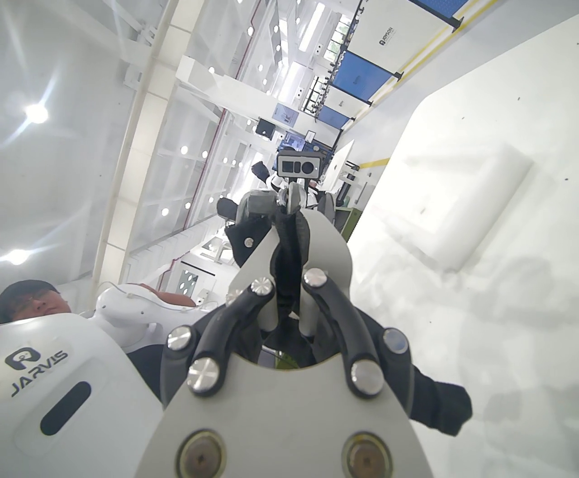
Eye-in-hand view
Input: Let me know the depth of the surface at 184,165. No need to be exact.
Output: Roughly 5.4 m from the viewpoint.
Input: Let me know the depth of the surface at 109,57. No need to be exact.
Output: Roughly 3.0 m from the viewpoint.
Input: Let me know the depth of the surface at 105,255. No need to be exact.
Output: Roughly 4.1 m from the viewpoint.
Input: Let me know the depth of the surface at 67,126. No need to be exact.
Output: Roughly 2.9 m from the viewpoint.
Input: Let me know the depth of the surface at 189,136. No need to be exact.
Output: Roughly 5.1 m from the viewpoint.
